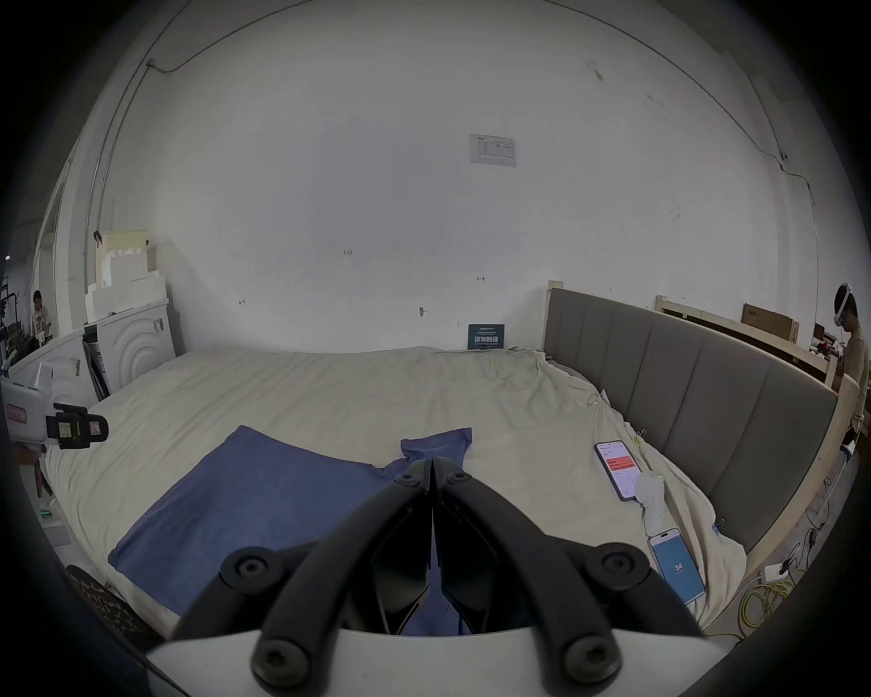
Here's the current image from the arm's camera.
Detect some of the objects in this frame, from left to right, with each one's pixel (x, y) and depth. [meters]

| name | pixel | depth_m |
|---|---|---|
| small dark sign | [480, 336] | 1.226 |
| white wall switch panel | [484, 149] | 0.953 |
| smartphone | [622, 470] | 0.400 |

